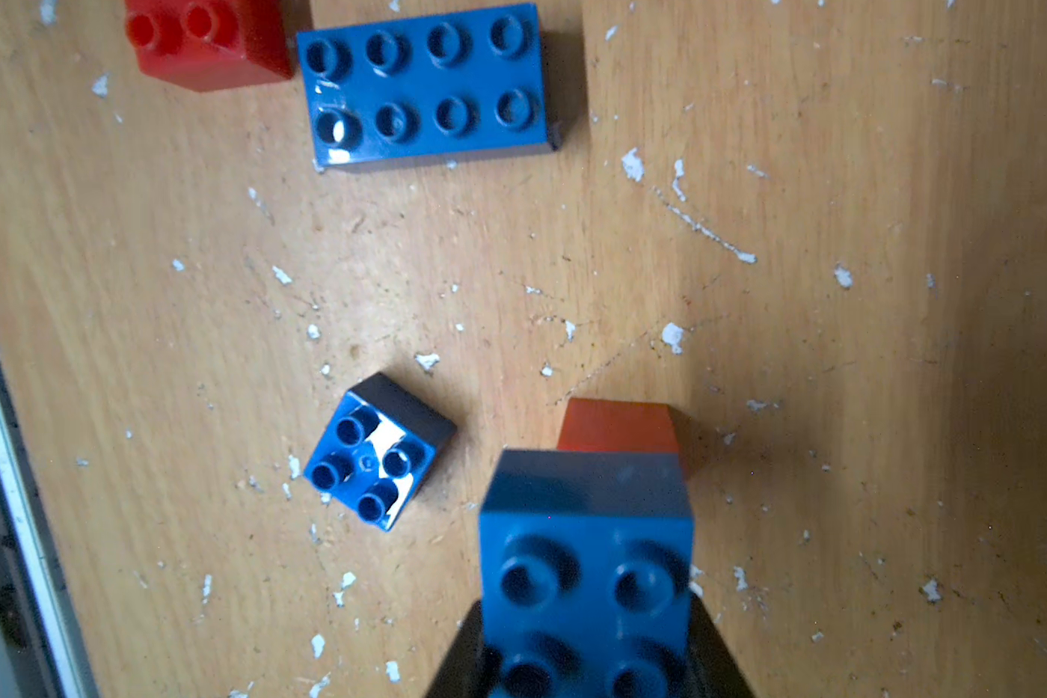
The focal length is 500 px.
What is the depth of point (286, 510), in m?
0.18
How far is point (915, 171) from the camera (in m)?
0.14
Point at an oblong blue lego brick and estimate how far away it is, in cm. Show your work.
Pixel: (421, 90)
Endpoints: (307, 106), (543, 76)
Apparent size = √((543 - 307)² + (106 - 76)²) = 238 px
Actual size ≈ 6.4 cm
Depth = focal length · actual size / apparent size = 500 · 6.4 / 238 = 13.4 cm
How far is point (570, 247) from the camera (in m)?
0.15
